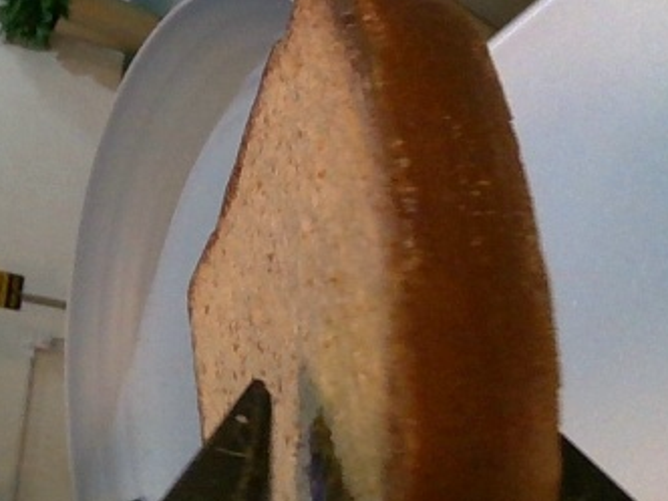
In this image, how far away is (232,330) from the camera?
14.5 cm

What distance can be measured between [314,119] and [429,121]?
21 mm

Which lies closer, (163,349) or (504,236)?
(504,236)

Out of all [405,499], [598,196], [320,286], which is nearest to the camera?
[405,499]

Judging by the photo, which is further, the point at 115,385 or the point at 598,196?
the point at 598,196

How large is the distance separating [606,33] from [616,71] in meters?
0.033

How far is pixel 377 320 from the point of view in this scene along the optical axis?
0.071m

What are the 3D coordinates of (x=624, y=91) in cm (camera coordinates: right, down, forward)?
(18.5, -10.1, 51.2)

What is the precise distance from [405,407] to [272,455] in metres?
0.044

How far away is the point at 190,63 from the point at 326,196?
153 mm

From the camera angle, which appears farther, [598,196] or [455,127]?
[598,196]

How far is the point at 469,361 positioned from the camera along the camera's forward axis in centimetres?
6.9

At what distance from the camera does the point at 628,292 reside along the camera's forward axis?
474 millimetres

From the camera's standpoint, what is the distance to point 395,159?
0.073 metres

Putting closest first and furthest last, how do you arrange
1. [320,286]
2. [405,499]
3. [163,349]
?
1. [405,499]
2. [320,286]
3. [163,349]

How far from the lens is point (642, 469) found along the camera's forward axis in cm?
43.9

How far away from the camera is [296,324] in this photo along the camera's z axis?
99mm

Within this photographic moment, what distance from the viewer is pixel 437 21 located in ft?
0.278

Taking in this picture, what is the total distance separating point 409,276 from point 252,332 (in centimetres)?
6.1

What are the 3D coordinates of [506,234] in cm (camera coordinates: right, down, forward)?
(1.6, -0.1, 7.3)

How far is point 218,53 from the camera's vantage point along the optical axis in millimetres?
218

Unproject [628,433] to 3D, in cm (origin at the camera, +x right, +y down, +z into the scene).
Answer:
(16.3, 10.1, 45.0)

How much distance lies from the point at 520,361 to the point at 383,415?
0.042 feet
